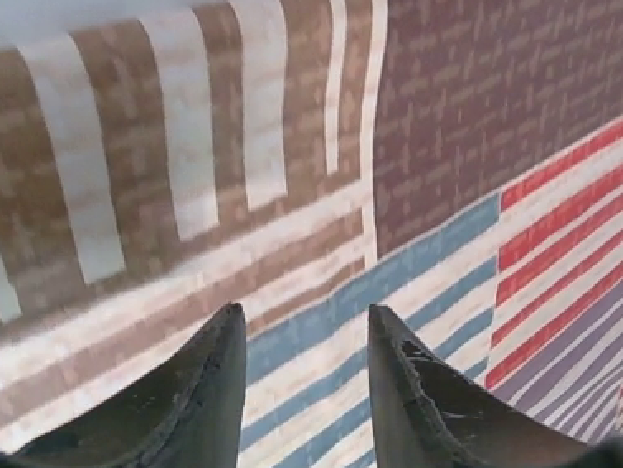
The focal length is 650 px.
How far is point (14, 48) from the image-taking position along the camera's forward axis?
0.11 metres

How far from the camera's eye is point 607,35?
25.6 centimetres

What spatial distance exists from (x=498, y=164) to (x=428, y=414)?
0.17 m

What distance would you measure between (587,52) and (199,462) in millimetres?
230

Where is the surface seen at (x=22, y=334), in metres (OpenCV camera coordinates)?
(-0.061, 0.021, 0.134)

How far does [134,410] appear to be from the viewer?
0.09 metres

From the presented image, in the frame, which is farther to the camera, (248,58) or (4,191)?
(248,58)

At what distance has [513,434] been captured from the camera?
0.245ft

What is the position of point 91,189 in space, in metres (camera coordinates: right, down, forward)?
(-0.045, -0.009, 0.132)

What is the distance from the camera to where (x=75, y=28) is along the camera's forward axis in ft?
0.39

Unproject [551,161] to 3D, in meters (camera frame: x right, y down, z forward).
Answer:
(0.098, -0.030, 0.262)

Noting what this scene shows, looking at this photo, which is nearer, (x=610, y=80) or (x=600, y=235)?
(x=610, y=80)

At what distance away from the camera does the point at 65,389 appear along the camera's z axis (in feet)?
0.48

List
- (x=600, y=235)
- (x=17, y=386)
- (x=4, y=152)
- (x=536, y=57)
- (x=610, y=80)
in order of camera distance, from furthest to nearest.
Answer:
(x=600, y=235) > (x=610, y=80) > (x=536, y=57) > (x=17, y=386) > (x=4, y=152)

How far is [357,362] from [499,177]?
87mm

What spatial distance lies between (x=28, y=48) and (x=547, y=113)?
0.636 ft

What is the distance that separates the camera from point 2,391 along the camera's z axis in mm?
136

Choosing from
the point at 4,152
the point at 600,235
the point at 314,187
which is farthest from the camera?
the point at 600,235

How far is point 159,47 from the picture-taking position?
0.13 m

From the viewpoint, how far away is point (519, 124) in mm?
237

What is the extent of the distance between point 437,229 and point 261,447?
93 mm

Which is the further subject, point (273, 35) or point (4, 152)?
point (273, 35)
